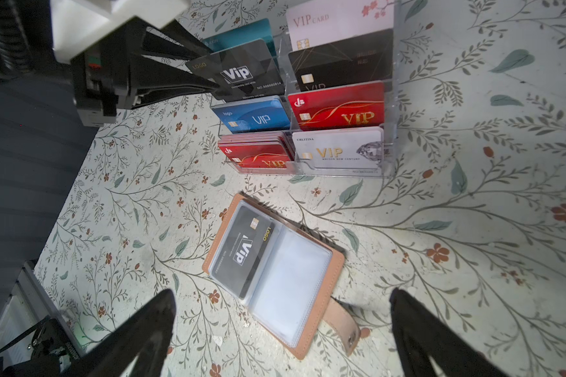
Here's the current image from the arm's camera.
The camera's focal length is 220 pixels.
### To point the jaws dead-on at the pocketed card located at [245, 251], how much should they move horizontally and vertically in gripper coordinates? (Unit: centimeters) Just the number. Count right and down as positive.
-4.3, 10.3

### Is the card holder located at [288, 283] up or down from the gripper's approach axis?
down

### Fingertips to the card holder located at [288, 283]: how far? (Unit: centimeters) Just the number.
15.0

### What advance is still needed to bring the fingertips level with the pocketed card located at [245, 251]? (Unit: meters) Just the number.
0.134

